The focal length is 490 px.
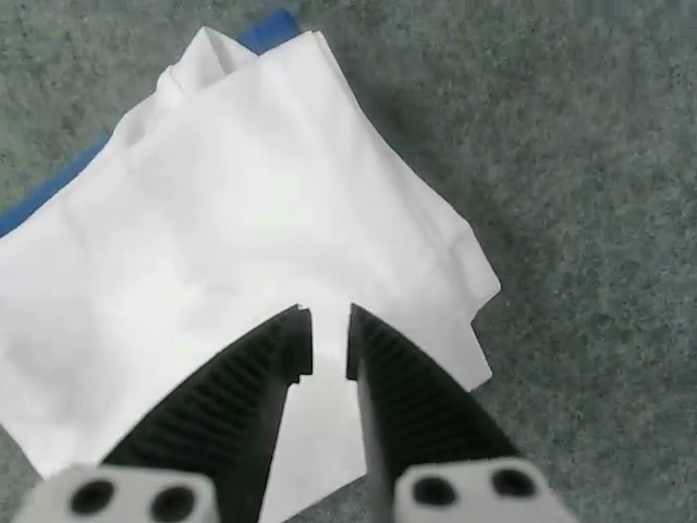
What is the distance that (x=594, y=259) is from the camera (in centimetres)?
21.1

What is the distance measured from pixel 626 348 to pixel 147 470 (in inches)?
8.06

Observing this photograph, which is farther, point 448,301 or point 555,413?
point 555,413

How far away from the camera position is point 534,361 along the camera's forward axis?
0.215 meters

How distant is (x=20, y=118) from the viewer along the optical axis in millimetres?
204

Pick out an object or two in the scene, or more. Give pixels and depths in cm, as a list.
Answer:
- white shirt [218,218]: 16.7 cm

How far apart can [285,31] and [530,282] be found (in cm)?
14.0

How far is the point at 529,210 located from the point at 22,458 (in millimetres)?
244

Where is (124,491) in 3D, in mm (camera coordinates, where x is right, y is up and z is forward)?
(-32, -34, 72)

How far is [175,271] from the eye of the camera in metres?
0.170

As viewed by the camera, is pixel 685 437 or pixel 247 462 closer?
pixel 247 462

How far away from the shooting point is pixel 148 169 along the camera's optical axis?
164 mm

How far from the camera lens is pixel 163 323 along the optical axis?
0.570ft

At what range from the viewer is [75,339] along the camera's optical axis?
176 millimetres

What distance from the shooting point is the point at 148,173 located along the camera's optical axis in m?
0.164

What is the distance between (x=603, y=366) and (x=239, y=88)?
7.34 inches

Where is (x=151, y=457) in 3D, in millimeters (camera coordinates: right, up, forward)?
(-32, -33, 82)

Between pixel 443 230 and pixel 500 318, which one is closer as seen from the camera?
pixel 443 230
